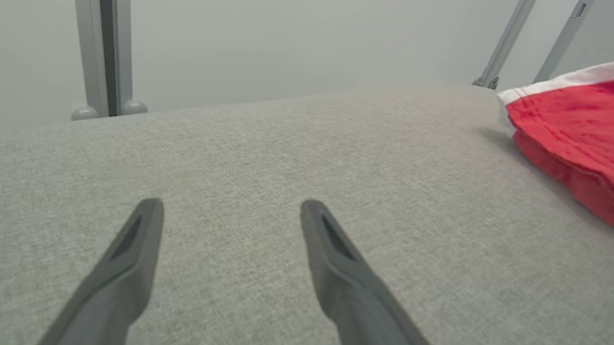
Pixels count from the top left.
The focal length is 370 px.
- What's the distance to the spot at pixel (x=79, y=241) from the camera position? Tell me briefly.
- Around 14.2 cm.
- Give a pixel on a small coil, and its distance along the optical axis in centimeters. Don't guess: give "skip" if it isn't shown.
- skip
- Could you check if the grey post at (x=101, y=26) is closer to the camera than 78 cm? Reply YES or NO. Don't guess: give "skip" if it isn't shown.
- YES
